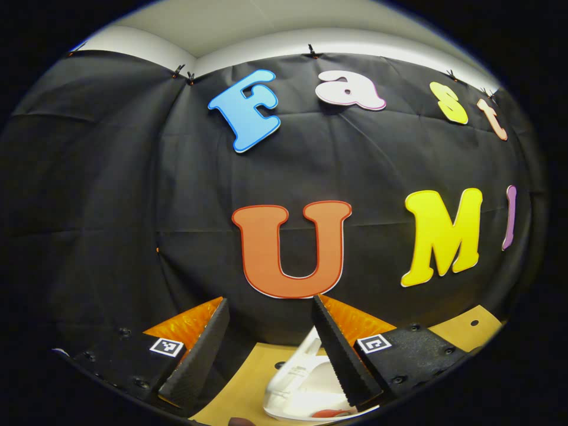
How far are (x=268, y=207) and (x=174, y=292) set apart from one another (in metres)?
0.404

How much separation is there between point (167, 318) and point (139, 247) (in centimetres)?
25.8

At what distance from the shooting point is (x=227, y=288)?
46.5 cm

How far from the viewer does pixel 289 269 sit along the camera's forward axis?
0.452 meters

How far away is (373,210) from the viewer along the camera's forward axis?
1.407ft

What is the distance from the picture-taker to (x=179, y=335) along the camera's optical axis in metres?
0.070

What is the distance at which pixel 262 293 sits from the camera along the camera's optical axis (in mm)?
456

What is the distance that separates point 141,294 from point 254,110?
2.258ft

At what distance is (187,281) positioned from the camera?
458 millimetres

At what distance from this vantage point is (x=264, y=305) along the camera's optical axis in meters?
0.456

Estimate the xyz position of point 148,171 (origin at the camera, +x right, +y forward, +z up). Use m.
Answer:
(-0.406, 0.451, 0.145)

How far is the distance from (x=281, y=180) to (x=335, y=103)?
0.316 m

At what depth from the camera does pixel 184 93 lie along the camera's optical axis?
0.528m

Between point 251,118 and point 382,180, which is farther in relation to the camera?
point 251,118

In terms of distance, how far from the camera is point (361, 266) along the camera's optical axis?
0.425 metres

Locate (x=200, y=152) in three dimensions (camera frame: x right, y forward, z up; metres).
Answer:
(-0.248, 0.501, 0.207)

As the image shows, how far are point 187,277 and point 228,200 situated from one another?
27.5cm

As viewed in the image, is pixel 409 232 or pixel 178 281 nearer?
pixel 409 232

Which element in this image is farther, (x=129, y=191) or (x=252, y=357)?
(x=252, y=357)

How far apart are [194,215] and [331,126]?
0.466 metres

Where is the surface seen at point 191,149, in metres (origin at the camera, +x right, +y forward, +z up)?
(-0.280, 0.500, 0.224)
